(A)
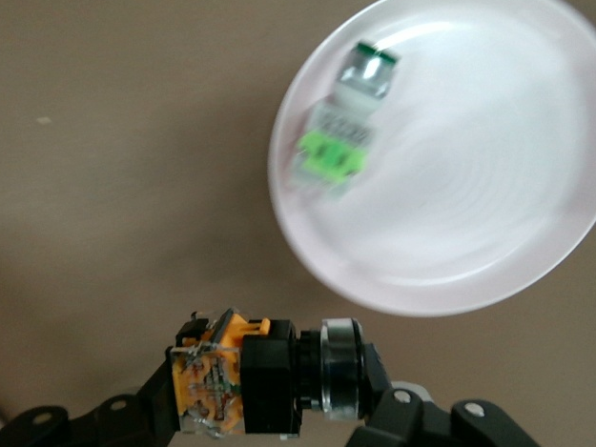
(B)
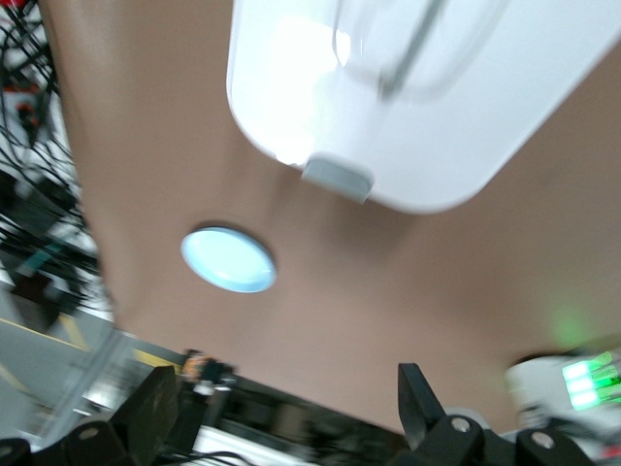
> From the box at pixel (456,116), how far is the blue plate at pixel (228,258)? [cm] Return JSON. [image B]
{"result_cm": 56.9}
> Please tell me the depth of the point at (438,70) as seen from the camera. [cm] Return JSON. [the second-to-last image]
{"result_cm": 19.9}
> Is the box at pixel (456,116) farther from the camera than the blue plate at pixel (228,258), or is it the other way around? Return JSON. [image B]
{"result": "blue plate"}
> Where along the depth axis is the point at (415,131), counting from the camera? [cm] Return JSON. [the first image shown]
{"result_cm": 21.3}
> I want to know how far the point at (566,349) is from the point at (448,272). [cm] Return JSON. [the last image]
{"result_cm": 30.4}
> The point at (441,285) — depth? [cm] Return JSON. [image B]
{"result_cm": 66.0}
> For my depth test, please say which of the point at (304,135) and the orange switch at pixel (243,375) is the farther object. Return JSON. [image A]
{"result": "point at (304,135)"}
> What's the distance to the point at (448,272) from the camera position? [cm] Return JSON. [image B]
{"result_cm": 63.0}
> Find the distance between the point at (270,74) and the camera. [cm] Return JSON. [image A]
{"result_cm": 21.0}
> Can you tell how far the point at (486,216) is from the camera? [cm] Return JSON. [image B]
{"result_cm": 52.8}
